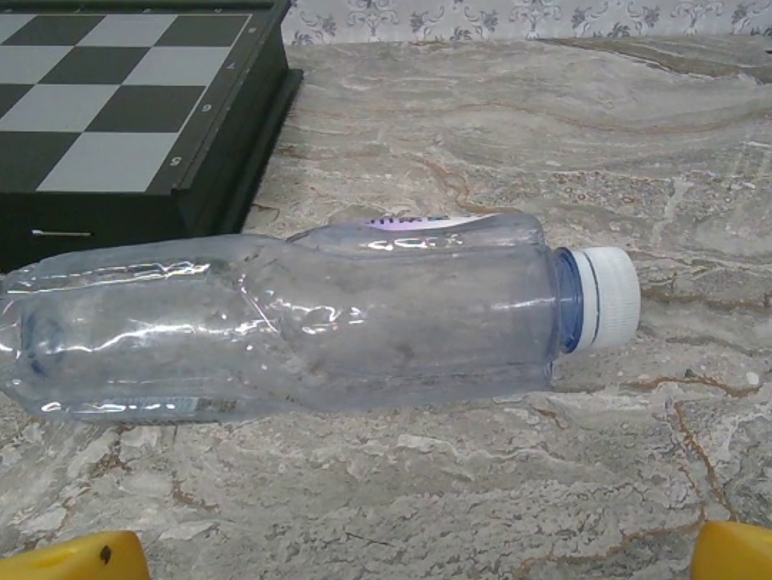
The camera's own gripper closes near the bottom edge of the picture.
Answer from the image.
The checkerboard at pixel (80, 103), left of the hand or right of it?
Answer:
Left.
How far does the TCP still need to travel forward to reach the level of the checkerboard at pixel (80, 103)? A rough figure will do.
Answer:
19 cm.
